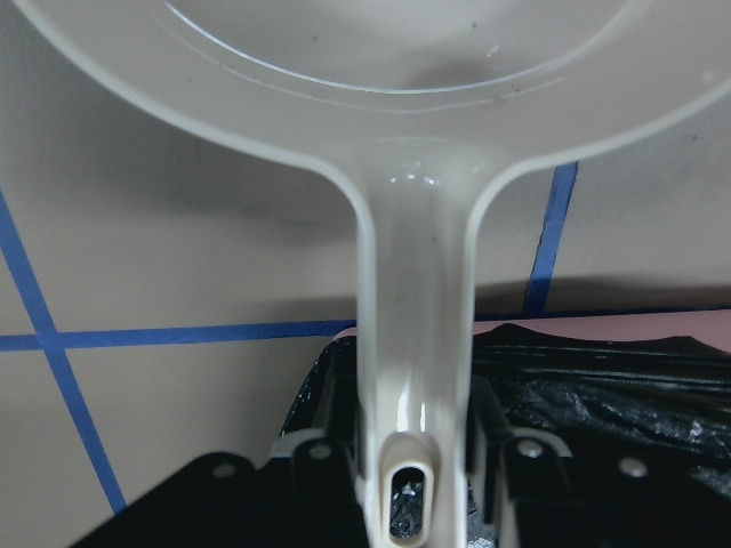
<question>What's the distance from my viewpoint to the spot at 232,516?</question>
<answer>~9.9 cm</answer>
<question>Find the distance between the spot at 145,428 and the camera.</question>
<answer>~29.5 cm</answer>
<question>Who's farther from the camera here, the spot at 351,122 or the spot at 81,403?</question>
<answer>The spot at 81,403</answer>
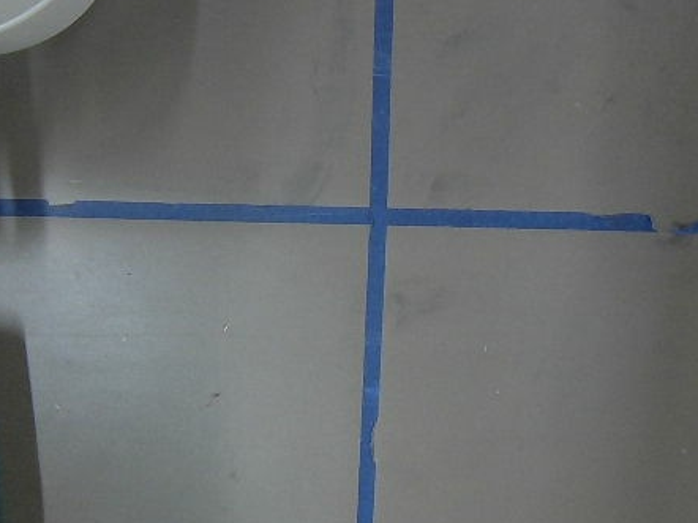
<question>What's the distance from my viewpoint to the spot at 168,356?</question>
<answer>~43.4 cm</answer>
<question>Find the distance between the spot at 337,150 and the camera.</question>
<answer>~41.8 cm</answer>
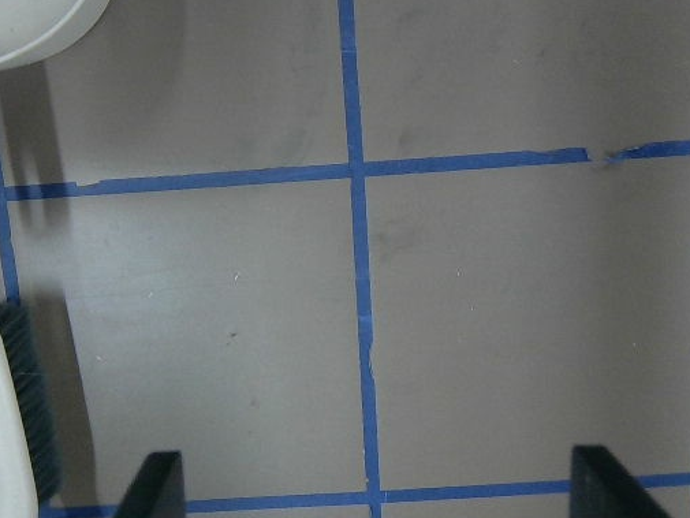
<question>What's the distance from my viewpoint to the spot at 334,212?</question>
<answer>~43.3 cm</answer>
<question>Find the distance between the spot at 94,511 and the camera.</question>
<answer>~47.6 cm</answer>
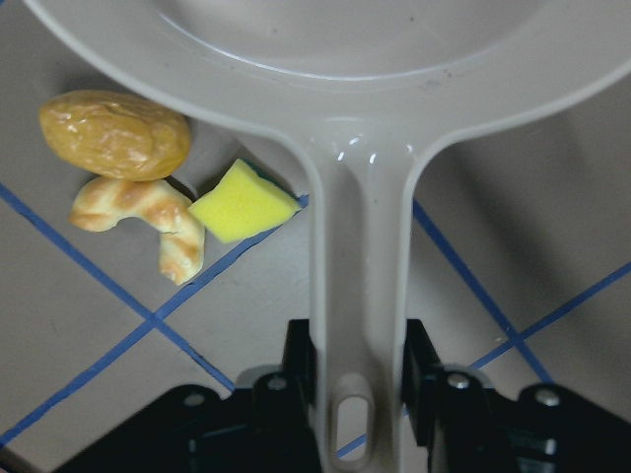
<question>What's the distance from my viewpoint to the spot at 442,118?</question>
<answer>~15.1 cm</answer>
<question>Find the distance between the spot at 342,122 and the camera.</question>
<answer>~15.3 cm</answer>
